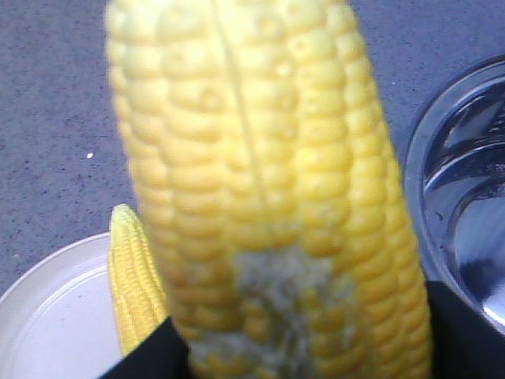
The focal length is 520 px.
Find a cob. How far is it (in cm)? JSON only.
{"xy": [263, 169], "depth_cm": 7.7}
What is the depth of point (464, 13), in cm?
57.5
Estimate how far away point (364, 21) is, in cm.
56.2
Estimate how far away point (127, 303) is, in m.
0.345
